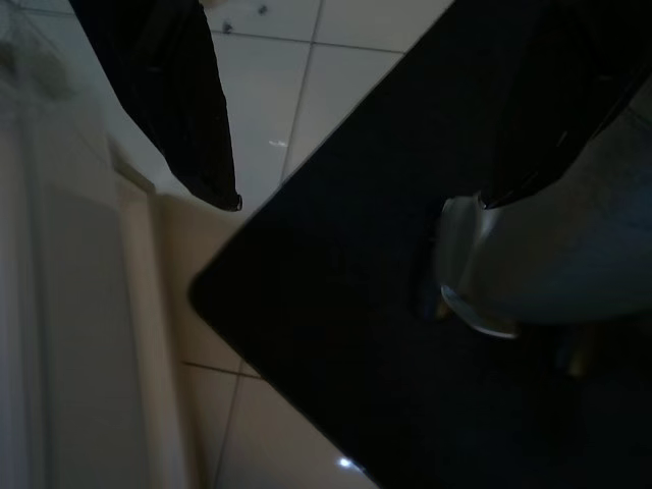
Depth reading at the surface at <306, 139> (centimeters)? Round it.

Depth: 69 cm.

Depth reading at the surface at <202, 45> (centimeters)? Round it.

Depth: 8 cm.

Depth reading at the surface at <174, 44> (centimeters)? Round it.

Depth: 7 cm.

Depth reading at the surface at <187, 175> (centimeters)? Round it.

Depth: 9 cm.

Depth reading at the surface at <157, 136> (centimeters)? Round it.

Depth: 8 cm.

